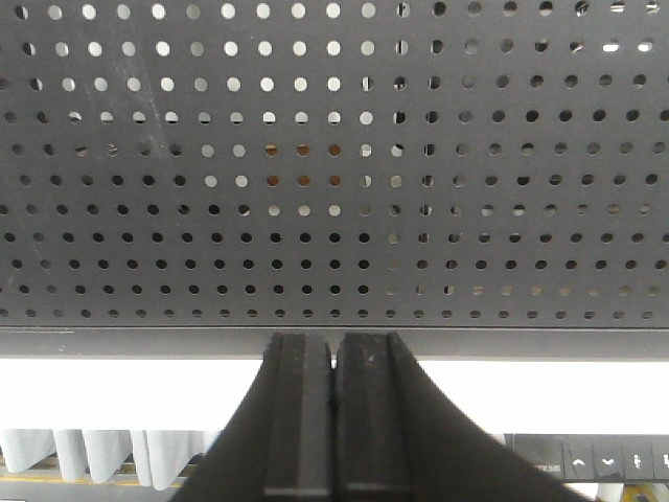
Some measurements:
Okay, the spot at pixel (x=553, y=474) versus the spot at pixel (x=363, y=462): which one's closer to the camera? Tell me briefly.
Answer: The spot at pixel (x=363, y=462), I think.
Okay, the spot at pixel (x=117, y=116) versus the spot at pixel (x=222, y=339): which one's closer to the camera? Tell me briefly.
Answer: The spot at pixel (x=117, y=116), I think.
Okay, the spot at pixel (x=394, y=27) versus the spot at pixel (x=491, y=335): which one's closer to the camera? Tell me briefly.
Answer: The spot at pixel (x=394, y=27), I think.
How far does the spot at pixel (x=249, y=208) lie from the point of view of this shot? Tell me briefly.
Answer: Depth: 27.1 cm.
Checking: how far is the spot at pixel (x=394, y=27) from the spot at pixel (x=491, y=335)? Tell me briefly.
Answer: Looks like 17.7 cm.
